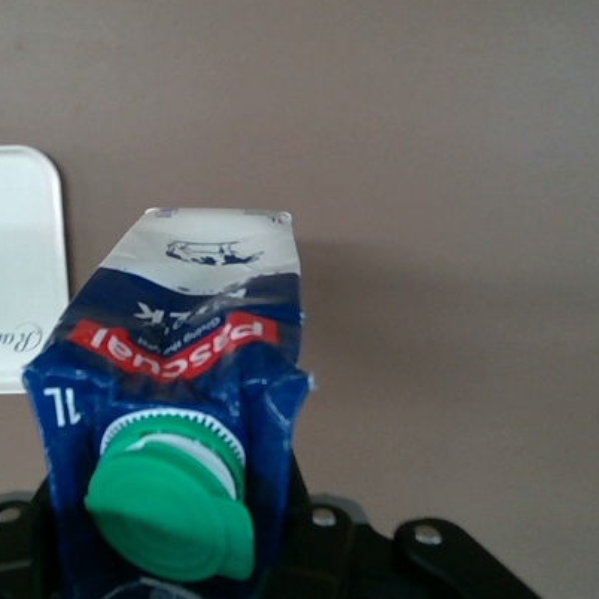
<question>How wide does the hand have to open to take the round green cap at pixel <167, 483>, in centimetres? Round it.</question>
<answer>3 cm.</answer>
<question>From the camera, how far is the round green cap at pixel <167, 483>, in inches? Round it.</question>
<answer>4 in.</answer>
